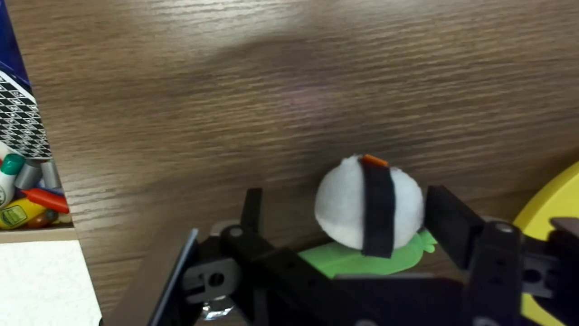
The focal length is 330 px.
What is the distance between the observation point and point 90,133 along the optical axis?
0.587 feet

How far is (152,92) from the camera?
17.4cm

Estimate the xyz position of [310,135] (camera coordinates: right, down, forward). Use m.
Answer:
(0.011, -0.016, 0.181)

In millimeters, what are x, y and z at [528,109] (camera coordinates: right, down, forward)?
(127, -29, 178)

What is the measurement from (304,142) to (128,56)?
10.0cm

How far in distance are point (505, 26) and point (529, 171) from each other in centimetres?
8.0

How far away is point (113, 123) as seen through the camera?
0.18 meters

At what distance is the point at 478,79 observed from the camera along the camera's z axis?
17.4 centimetres

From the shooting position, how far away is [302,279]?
0.09m

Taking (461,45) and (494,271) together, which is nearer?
(494,271)

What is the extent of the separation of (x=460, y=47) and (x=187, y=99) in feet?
0.47

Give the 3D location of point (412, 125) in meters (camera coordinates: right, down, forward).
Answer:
(0.066, -0.021, 0.180)

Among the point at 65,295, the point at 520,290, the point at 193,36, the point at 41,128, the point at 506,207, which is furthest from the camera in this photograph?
the point at 65,295

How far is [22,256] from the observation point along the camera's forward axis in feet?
3.19

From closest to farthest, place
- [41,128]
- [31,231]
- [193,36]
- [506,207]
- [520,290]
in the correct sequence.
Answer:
1. [520,290]
2. [193,36]
3. [506,207]
4. [41,128]
5. [31,231]

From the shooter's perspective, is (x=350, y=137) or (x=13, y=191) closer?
(x=350, y=137)

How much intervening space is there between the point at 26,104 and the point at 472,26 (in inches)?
28.42

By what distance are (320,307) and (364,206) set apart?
0.08 meters

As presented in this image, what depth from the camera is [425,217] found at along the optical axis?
0.526 feet

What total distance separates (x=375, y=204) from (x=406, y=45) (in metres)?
0.09

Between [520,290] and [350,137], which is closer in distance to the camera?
[520,290]

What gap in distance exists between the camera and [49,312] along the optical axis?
1.02 meters

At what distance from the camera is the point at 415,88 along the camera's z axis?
0.573ft
